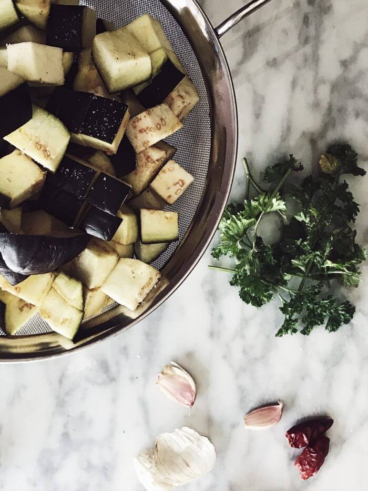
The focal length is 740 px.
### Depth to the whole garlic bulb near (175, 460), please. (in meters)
0.457 m.

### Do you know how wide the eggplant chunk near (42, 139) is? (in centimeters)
2.5 cm.

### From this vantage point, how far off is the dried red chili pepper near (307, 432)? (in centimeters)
45.3 cm.

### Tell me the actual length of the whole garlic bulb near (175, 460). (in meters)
0.050 m.

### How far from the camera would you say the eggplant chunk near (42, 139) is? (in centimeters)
37.2 cm.

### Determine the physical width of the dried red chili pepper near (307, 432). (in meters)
0.015 m.

